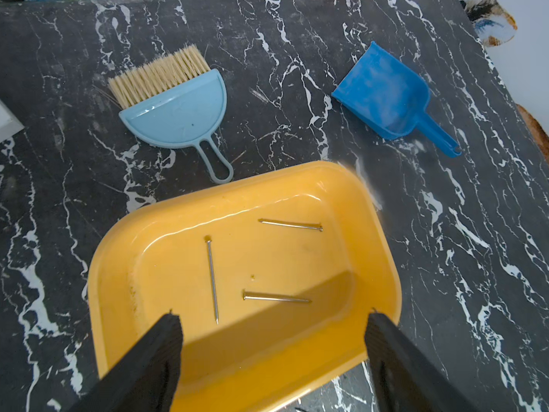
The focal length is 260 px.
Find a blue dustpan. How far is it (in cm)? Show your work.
Location: (386, 95)
Edges: (352, 68), (460, 153)
Span in the image = √((460 - 352)² + (153 - 68)²) = 137 px
Real span ≈ 18.2 cm
Depth = focal length × real span / span in the image = 260 × 18.2 / 137 = 34.5 cm
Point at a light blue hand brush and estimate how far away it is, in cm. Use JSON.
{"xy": [175, 112], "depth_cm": 28.2}
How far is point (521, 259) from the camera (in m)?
0.355
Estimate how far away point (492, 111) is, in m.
0.416
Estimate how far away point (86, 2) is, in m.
0.296
